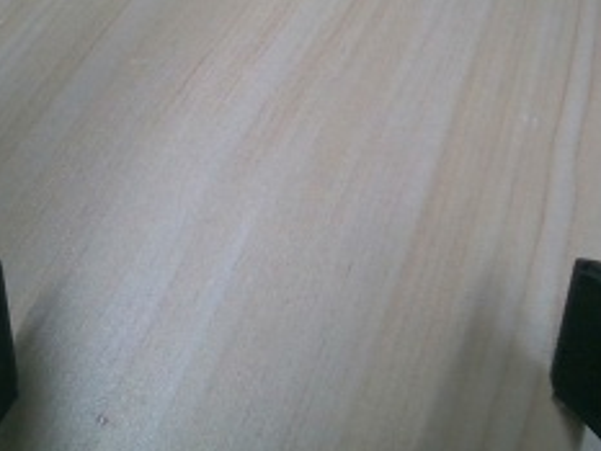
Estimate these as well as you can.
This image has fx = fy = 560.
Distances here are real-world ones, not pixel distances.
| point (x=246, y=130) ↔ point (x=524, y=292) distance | 6 centimeters |
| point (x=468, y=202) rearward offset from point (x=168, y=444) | 3 centimeters |
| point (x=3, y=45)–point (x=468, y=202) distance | 11 centimeters |
